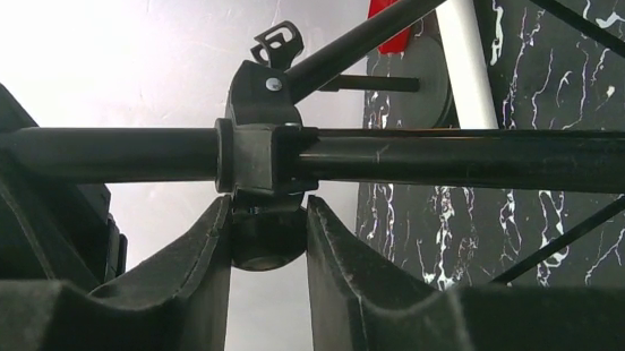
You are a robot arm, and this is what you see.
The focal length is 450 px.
### If this photo were mirrored top-to-bottom, would the microphone at (462, 43) appear on the left or right of the collar at (258, 157)?
[a] left
[b] right
b

### Were the collar at (258, 157) and the microphone at (462, 43) swapped, would the camera then see the collar at (258, 157) to the right or left of the microphone at (462, 43)?
[a] right
[b] left
a

### Suppose the lens is sharp at the distance of the collar at (258, 157). Is the microphone at (462, 43) blurry from being in front of the focus or behind the focus?
[a] in front of the focus
[b] behind the focus
b

